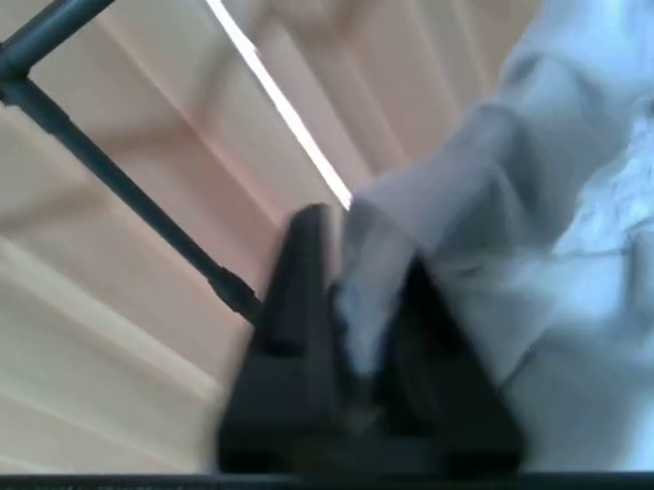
- Quick one: depth of the point at (150, 174)?
[A] 29.2 centimetres
[B] 59.0 centimetres
[C] 119.2 centimetres
- B
- Depth to the point at (195, 85), please.
[A] 112.2 centimetres
[B] 54.3 centimetres
- B
- So how far away from us is the point at (215, 373) in this picture?
[A] 59.8 centimetres
[B] 184.8 centimetres
[C] 126.9 centimetres
[D] 87.1 centimetres
- D
- Please compare the point at (12, 95) and the point at (357, 178) and say which is nearer to the camera.
[A] the point at (357, 178)
[B] the point at (12, 95)
- B
- Checking: how far is the point at (439, 26) from my camera right now?
[A] 29.5 centimetres
[B] 111.4 centimetres
[C] 57.4 centimetres
- C
